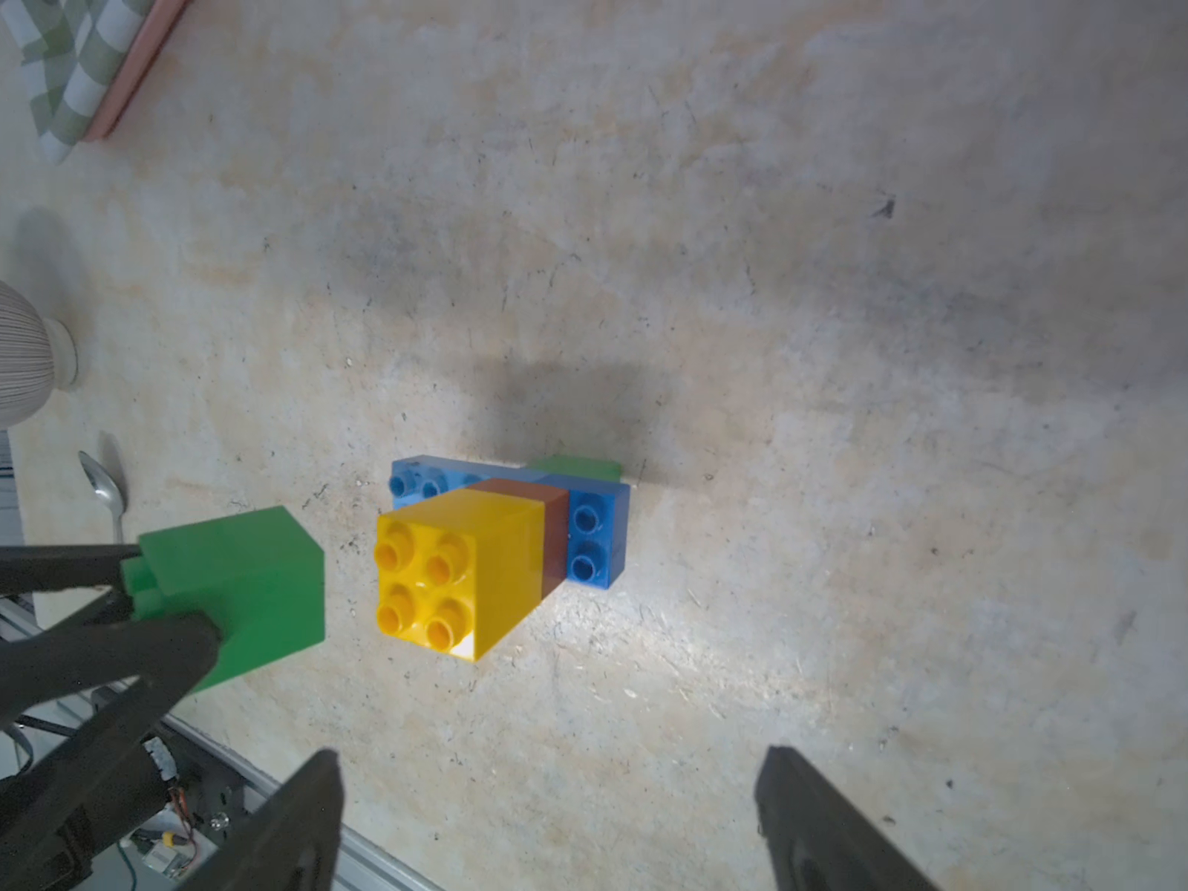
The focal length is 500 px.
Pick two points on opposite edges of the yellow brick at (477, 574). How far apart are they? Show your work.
True span ≈ 4.7 cm
Endpoints: (379, 571), (541, 576)
Apparent span = √((541 − 379)² + (576 − 571)²) = 162 px
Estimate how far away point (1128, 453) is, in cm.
15.4
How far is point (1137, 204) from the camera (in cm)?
14.5
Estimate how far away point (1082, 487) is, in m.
0.160
